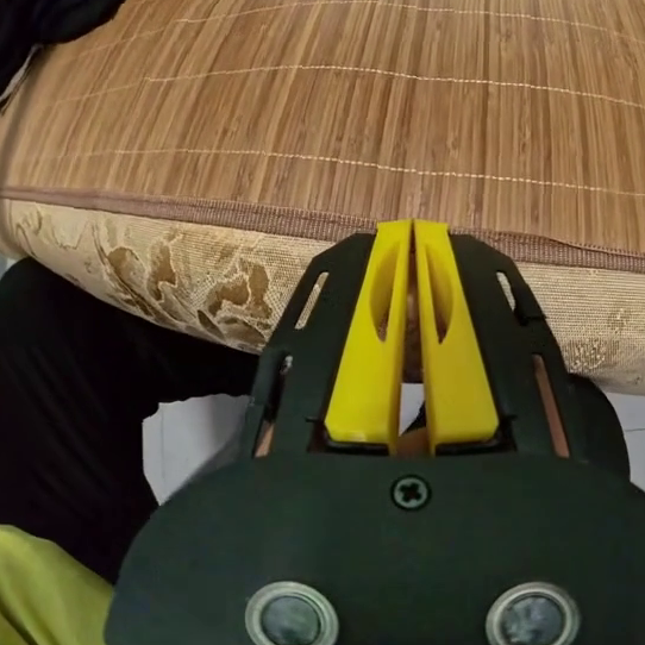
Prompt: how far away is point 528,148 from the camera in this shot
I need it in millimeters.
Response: 162

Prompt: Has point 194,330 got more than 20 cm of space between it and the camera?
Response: yes

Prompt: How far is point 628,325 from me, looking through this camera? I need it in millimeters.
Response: 151

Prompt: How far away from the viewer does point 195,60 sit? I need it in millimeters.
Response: 244

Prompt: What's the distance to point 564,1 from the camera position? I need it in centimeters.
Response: 13.6

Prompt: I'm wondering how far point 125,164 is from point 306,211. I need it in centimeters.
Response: 19.6

